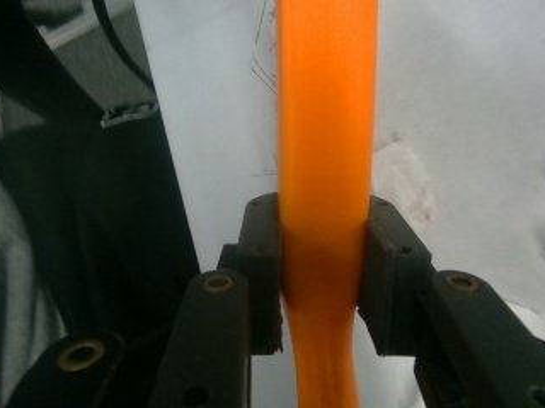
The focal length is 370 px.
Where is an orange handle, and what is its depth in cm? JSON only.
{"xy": [327, 28], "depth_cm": 7.9}
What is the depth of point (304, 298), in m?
0.092
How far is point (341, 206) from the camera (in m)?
0.087
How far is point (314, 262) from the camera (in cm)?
9.0
